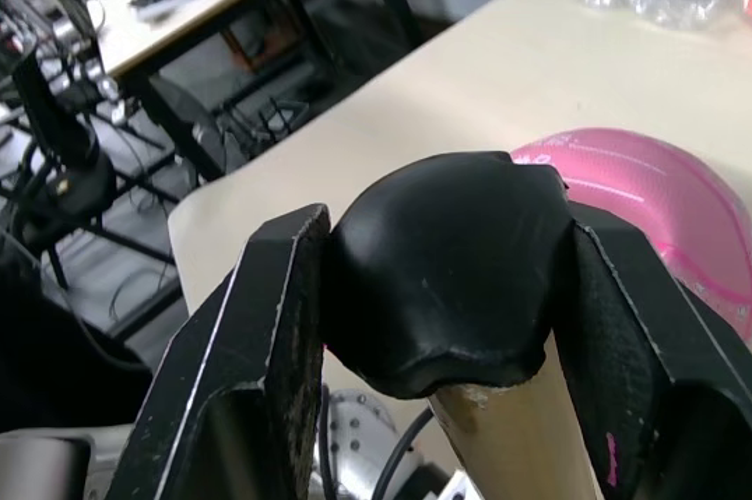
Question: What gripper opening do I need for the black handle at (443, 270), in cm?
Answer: Close to 3.8 centimeters.

